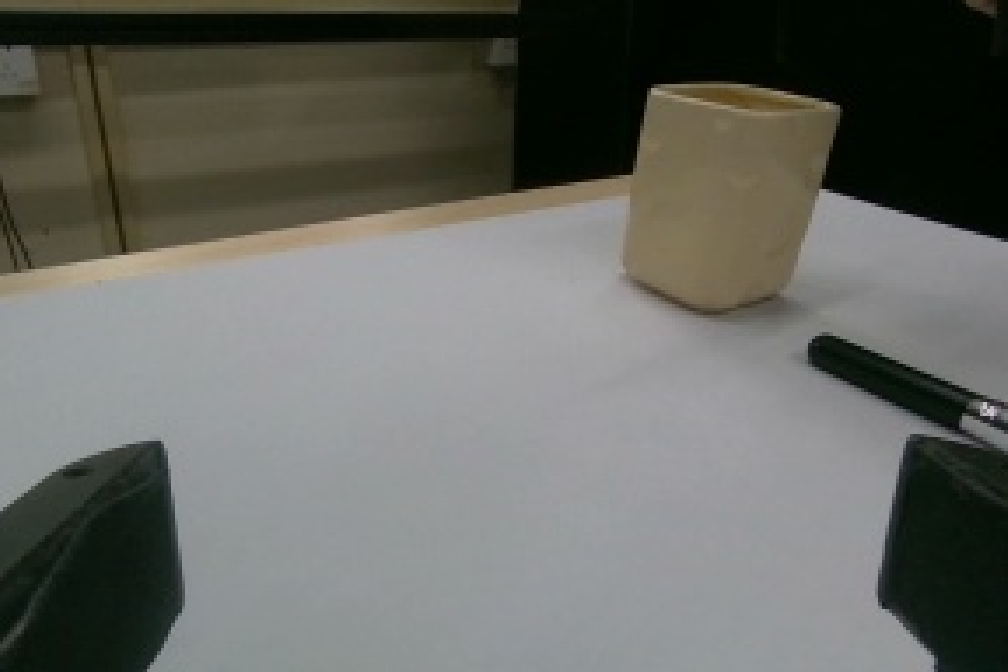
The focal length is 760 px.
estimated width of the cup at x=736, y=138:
10 cm
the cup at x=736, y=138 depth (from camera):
37 cm
